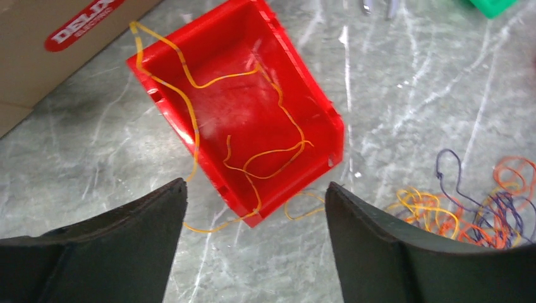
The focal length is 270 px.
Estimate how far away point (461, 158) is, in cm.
35.5
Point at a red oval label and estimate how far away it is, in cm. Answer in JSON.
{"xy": [82, 25], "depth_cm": 20.9}
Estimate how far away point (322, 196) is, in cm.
32.0
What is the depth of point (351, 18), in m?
0.320
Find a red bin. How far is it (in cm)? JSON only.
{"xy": [227, 57], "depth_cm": 28.4}
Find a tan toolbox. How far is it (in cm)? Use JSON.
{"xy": [38, 63], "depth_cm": 20.6}
